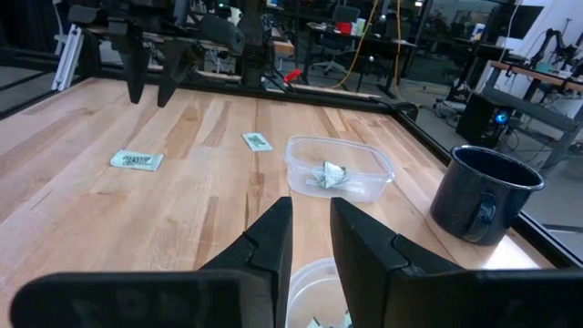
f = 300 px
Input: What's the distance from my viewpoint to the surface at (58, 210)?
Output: The depth is 29.4 centimetres.
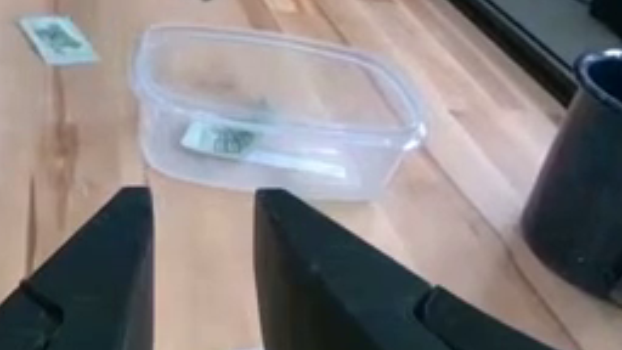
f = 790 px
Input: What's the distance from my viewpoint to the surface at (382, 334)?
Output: The depth is 7.2 centimetres.
